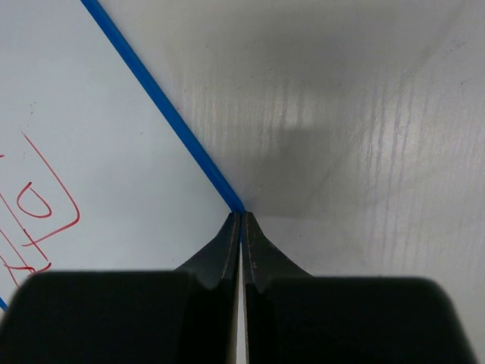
How far to go forward till I'm level with the whiteboard at (103, 189)? Tell me briefly. Answer: About 28 millimeters along the axis.
Camera view: the whiteboard at (103, 189) left or right of the gripper? Tell me briefly. Answer: Looks like left.
